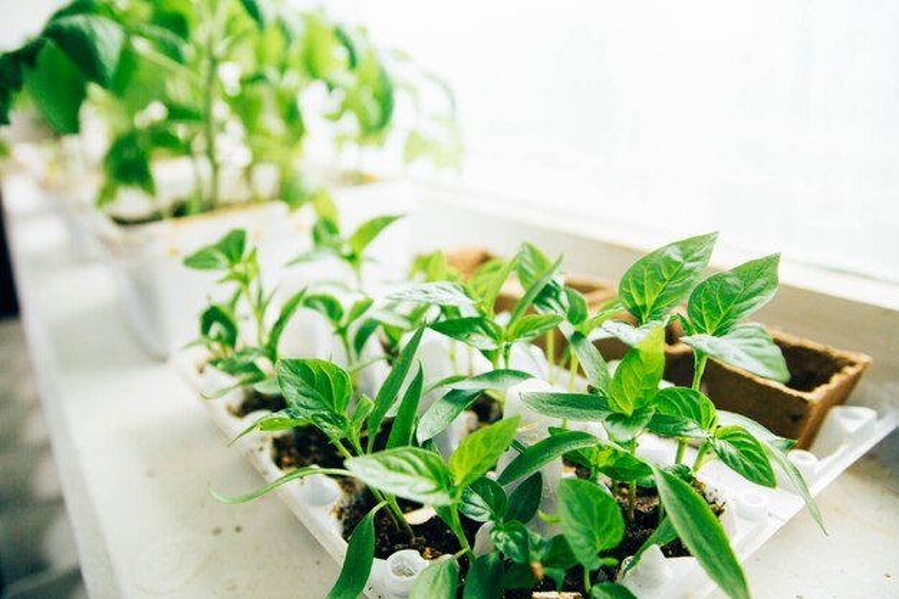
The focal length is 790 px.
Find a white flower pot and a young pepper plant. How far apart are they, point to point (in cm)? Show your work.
White flower pot: pixel (266, 227), depth ≈ 51.9 cm
Young pepper plant: pixel (342, 414), depth ≈ 28.2 cm
Gap across the image ≈ 12.0 cm
Depth gap = 51.9 - 28.2 = 23.7 cm
Straight-line distance = √(gap across the image² + depth gap²) = √(12.0² + 23.7²) = 26.6 cm
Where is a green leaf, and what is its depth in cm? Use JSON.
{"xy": [392, 385], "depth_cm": 28.2}
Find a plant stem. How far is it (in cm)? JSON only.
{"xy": [378, 494], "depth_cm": 29.9}
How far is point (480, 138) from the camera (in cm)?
61.6
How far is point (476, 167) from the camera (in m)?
0.634
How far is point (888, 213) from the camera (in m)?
0.386
